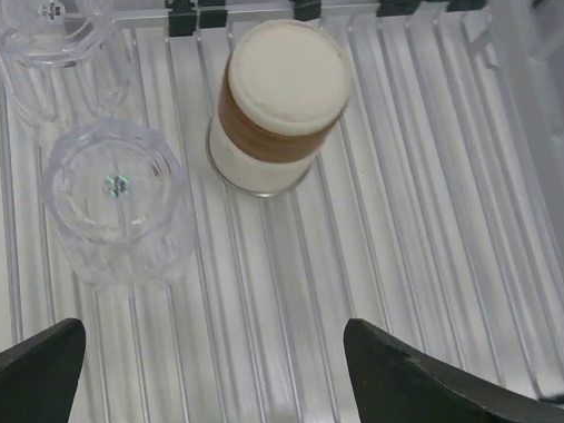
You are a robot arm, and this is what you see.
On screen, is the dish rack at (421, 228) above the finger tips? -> Yes.
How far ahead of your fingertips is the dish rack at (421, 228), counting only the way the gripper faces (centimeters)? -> 17.0cm forward.
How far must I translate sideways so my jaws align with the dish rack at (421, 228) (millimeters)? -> Around 164mm to the right.
